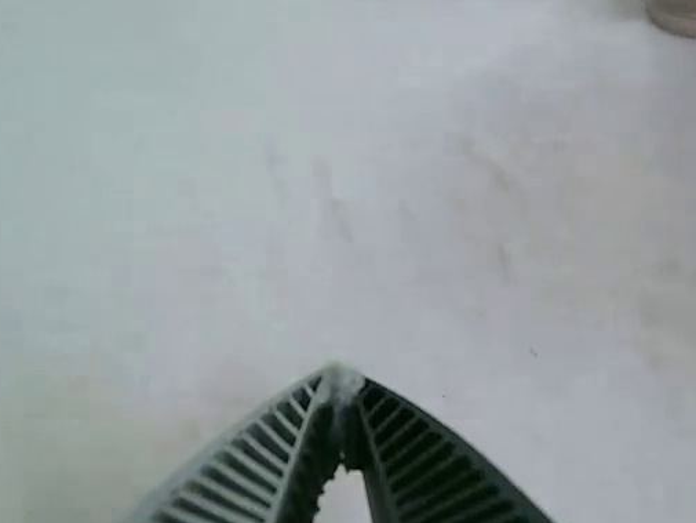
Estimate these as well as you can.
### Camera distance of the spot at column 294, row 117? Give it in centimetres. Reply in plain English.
From the viewpoint of this photo, the spot at column 294, row 117 is 19 cm away.

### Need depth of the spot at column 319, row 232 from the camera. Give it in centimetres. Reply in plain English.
The depth of the spot at column 319, row 232 is 18 cm.

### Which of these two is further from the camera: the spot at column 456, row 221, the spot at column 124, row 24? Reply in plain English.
In terms of distance to the camera, between the spot at column 456, row 221 and the spot at column 124, row 24 the larger belongs to the spot at column 124, row 24.

